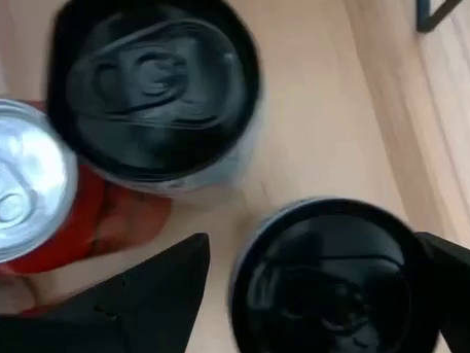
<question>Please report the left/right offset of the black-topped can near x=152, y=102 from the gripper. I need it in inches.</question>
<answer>Left by 1.7 inches.</answer>
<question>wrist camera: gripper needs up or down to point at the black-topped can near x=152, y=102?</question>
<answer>Up.</answer>
